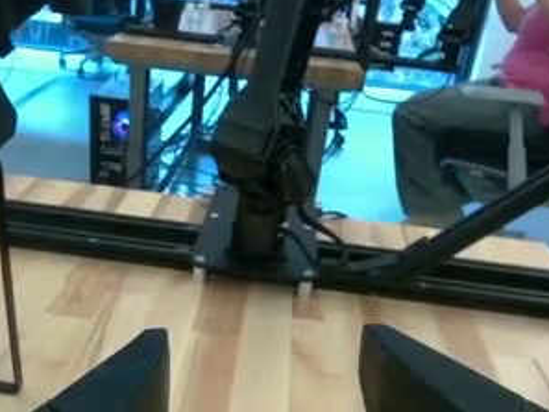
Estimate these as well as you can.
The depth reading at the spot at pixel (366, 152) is 11.7 ft.
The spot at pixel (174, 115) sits 9.3 ft from the camera.
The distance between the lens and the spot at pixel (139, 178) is 7.2 ft.
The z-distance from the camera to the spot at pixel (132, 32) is 6.6 ft.
